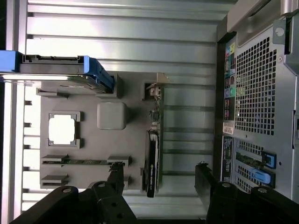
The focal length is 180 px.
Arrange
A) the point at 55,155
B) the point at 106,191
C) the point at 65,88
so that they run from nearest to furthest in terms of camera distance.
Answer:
the point at 106,191
the point at 65,88
the point at 55,155

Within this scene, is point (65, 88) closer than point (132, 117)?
Yes

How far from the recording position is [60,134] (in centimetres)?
30.8

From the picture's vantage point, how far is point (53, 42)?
33.1 cm

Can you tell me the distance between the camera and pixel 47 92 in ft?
0.931

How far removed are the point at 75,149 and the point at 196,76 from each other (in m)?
0.252

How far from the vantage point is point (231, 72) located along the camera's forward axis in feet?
0.956

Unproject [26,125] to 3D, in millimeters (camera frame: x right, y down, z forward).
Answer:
(-223, 19, 333)

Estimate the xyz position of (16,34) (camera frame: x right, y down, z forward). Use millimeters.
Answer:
(-240, -145, 330)

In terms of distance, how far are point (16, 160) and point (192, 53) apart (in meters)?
0.374

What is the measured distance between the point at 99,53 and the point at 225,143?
27.5 cm

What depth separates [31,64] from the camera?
0.573 feet

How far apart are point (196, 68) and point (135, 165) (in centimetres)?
20.5

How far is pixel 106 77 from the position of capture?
23.9cm

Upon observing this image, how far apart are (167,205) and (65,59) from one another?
0.963ft

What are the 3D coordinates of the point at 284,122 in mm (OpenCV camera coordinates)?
(132, 8, 177)

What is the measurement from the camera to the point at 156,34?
0.331 metres

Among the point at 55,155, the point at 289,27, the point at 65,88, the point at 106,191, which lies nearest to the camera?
the point at 106,191

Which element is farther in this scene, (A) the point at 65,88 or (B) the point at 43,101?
(B) the point at 43,101

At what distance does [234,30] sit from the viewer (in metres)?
0.270

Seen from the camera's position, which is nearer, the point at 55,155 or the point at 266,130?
the point at 266,130

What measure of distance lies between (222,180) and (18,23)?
458 millimetres

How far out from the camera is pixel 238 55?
0.886 ft
